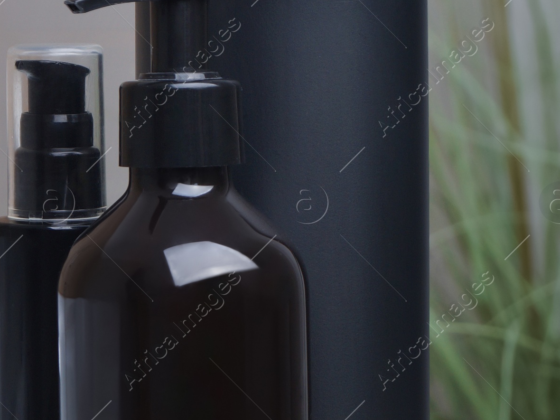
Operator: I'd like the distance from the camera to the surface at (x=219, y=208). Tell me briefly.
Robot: 19.3 in.
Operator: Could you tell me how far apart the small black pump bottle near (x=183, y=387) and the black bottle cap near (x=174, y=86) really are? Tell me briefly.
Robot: 3.1 in
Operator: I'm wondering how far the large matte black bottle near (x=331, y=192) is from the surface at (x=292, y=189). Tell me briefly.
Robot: Somewhere around 0.4 in.
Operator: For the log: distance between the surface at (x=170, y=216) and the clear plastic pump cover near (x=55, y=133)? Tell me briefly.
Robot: That's roughly 2.3 in.
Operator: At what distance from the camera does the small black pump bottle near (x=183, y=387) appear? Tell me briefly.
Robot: The depth is 18.6 in.
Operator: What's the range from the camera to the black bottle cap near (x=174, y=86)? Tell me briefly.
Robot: Its depth is about 19.4 in.
